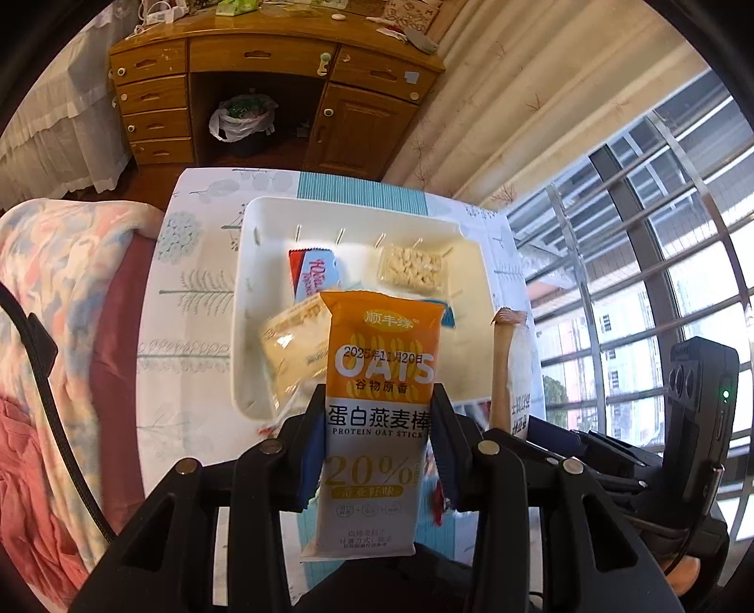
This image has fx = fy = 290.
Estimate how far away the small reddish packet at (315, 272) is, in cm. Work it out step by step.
Real span: about 5.6 cm
Opposite edges: (291, 276), (336, 270)
Span in the image = sqrt((336 - 291)^2 + (276 - 270)^2) = 45 px
Distance = focal length * real span / span in the image = 290 * 5.6 / 45 = 36.1 cm
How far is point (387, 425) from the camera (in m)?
0.10
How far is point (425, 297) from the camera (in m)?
0.43
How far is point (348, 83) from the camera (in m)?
0.71
